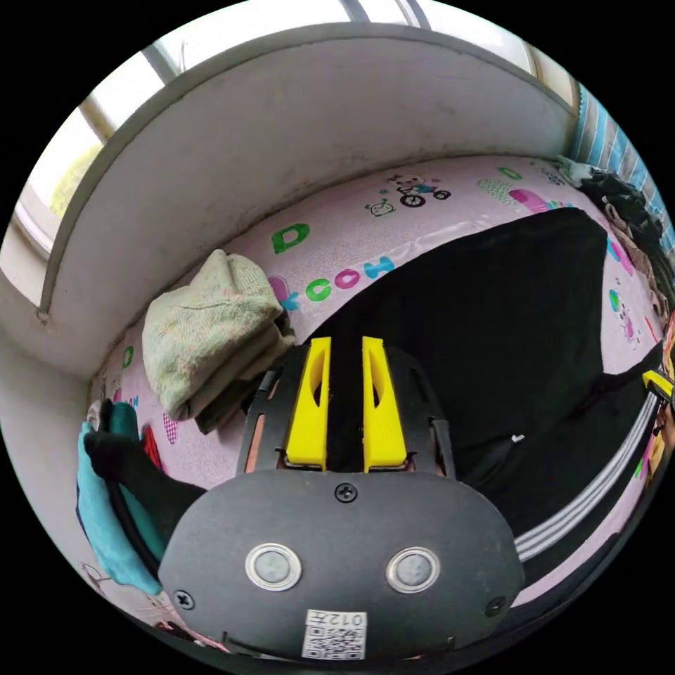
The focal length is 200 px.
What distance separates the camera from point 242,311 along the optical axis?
0.600 ft

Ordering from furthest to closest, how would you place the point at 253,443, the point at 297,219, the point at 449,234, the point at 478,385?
the point at 297,219
the point at 449,234
the point at 478,385
the point at 253,443

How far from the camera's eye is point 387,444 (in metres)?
0.07

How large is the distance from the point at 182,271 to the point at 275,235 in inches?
13.37

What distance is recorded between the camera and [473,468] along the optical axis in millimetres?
155

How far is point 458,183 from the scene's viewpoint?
0.34 meters

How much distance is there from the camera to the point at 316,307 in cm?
29.1

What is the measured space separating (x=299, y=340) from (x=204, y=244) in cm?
44.6

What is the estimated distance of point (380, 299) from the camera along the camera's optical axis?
0.811 feet

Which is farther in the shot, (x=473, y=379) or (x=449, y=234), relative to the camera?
(x=449, y=234)

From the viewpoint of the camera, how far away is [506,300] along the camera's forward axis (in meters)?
0.21

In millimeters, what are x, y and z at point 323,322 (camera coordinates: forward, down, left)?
(278, -30, 25)

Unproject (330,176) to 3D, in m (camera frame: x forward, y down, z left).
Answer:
(0.407, -0.434, 0.028)

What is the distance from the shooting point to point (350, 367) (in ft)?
0.75

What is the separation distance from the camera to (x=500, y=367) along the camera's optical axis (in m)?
0.19

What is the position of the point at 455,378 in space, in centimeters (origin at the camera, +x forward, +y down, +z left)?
(19.6, 3.9, -12.8)

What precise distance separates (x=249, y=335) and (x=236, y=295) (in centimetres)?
4.5

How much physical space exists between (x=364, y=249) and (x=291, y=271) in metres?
0.13

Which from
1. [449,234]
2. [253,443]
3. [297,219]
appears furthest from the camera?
[297,219]

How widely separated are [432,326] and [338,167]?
1.570 feet

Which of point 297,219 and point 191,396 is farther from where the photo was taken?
point 297,219

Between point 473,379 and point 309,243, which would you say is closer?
point 473,379

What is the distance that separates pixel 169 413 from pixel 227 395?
0.08 m
